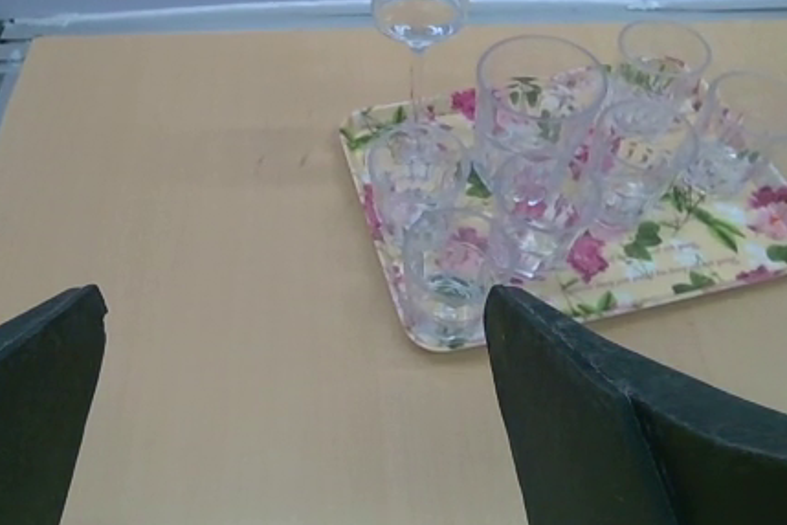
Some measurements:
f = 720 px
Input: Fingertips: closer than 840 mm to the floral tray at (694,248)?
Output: yep
